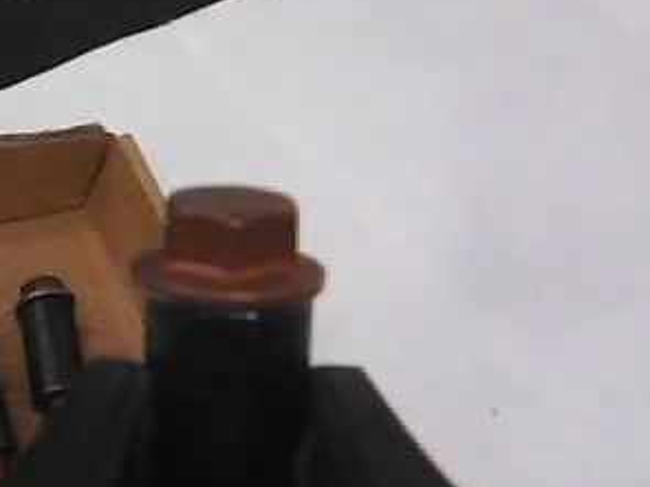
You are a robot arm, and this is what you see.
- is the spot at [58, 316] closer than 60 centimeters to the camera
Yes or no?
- yes
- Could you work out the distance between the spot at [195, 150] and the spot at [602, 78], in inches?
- approx. 9.0 inches
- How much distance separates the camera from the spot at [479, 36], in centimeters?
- approx. 53.6 centimeters
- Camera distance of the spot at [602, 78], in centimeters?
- approx. 54.8 centimeters
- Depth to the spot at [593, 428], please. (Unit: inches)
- approx. 16.2 inches
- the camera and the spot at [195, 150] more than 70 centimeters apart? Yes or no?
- no
